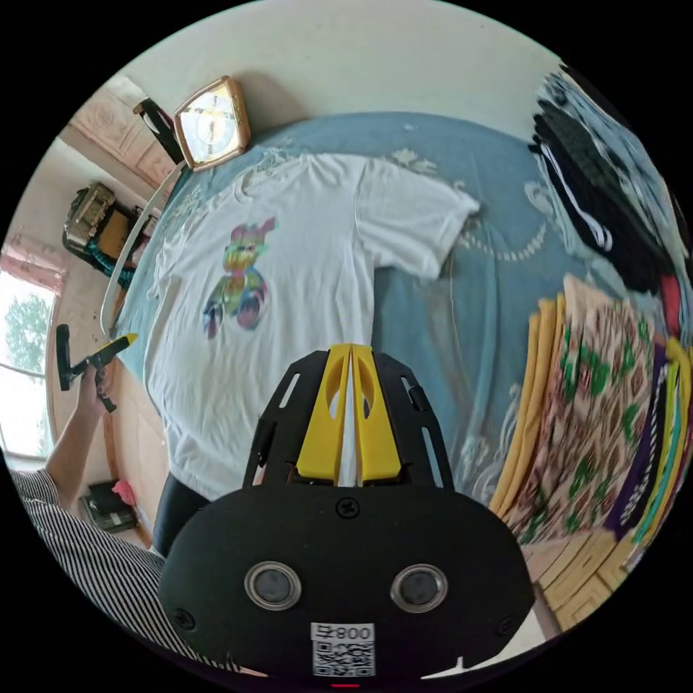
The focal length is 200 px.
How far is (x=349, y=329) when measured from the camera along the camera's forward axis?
0.303 metres

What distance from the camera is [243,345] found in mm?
348

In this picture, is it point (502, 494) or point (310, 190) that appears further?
point (310, 190)

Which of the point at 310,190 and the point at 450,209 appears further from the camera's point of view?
the point at 310,190

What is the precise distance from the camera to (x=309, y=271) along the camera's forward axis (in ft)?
1.115

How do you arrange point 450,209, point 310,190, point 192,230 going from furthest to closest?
point 192,230
point 310,190
point 450,209

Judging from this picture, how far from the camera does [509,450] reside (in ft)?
0.699

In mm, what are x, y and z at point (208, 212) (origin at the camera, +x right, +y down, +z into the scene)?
(-456, -448, 459)

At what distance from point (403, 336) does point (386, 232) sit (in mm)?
188

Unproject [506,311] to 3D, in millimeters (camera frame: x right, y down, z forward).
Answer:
(243, -63, 254)

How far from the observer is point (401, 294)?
0.976 ft

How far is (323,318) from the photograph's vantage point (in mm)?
318

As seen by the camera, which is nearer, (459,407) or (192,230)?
(459,407)

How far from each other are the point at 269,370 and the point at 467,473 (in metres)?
0.353

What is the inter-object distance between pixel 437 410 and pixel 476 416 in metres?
0.059

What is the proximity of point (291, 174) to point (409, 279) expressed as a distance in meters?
0.442

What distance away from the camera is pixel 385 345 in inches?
11.46

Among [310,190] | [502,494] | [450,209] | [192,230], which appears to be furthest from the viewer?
[192,230]

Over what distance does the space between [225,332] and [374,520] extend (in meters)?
0.423

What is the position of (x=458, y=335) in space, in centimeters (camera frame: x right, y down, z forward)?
(15.9, -2.5, 26.9)

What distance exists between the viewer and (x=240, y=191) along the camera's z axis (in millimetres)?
433

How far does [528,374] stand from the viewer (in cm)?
21.8

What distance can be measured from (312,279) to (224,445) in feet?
1.170
